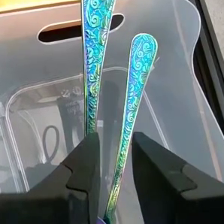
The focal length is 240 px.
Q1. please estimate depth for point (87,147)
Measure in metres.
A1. 0.087 m

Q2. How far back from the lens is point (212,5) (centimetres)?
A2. 150.9 cm

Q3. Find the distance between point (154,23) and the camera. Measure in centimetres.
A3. 17.1 cm

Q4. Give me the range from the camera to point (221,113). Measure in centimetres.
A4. 22.7 cm

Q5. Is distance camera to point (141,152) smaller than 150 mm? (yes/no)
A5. Yes

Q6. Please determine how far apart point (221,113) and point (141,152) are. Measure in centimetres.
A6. 16.3 cm

